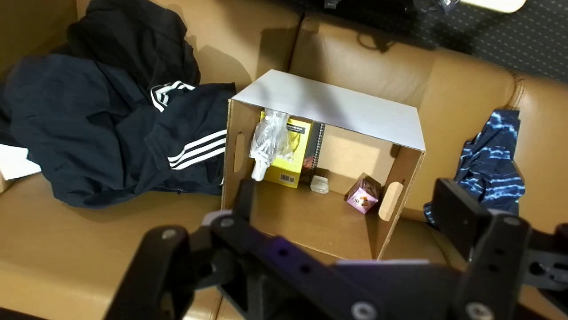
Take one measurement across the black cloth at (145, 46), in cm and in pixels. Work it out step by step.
Real size ≈ 29.6 cm
Opposite edges: (83, 17), (199, 72)
Size in pixels = √((199 − 83)² + (72 − 17)²) = 128 px
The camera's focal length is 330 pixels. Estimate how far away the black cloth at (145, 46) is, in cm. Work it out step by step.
Distance = focal length × real size ÷ size in pixels = 330 × 29.6 ÷ 128 = 76.3 cm
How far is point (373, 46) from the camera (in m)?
0.779
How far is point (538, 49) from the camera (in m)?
1.123
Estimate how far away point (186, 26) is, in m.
0.813
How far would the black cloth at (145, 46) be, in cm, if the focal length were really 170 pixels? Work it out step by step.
Distance = focal length × real size ÷ size in pixels = 170 × 29.6 ÷ 128 = 39.3 cm
